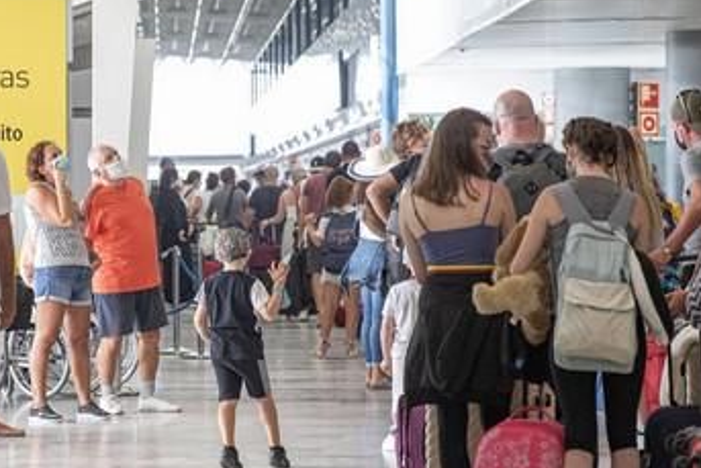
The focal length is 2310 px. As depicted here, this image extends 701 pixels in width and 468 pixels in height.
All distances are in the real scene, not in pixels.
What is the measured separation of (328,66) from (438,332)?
47.9m

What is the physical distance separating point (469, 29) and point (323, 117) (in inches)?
1223

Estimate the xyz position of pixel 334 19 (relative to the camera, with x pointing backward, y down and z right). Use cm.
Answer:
(-5696, -529, -40)

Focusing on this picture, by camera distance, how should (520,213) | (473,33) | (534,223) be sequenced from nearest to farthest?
(534,223)
(520,213)
(473,33)

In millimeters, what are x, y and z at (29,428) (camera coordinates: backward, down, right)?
(-12656, 1066, -1761)

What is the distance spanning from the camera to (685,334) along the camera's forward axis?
23.1 ft

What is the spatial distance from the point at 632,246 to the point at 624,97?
23.7 meters

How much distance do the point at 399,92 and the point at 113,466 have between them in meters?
22.7

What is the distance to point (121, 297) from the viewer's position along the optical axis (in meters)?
13.4

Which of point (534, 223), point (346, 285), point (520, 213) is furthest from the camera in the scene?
point (346, 285)

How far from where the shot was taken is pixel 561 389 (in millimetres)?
7046

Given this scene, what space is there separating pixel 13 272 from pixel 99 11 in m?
6.20

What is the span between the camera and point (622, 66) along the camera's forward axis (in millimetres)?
30401

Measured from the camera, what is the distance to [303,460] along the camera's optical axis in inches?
422

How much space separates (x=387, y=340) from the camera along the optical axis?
13245 millimetres

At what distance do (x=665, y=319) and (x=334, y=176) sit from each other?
11790 millimetres

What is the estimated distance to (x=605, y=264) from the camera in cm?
688

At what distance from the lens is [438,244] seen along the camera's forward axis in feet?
25.2

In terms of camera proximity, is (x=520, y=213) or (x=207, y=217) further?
(x=207, y=217)

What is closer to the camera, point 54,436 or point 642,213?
point 642,213

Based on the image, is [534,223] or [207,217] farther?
[207,217]

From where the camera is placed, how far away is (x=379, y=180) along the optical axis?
9.75m

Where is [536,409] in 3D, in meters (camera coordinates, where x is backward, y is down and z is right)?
(-7.86, 0.60, 0.63)
